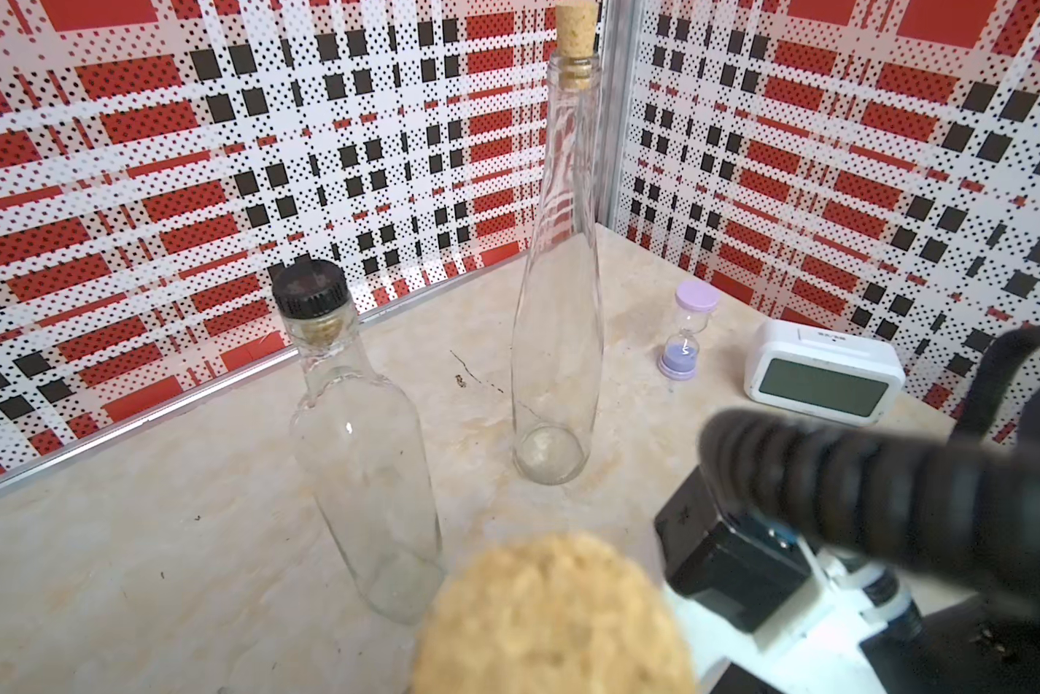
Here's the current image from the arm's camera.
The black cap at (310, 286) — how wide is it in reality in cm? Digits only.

2.9

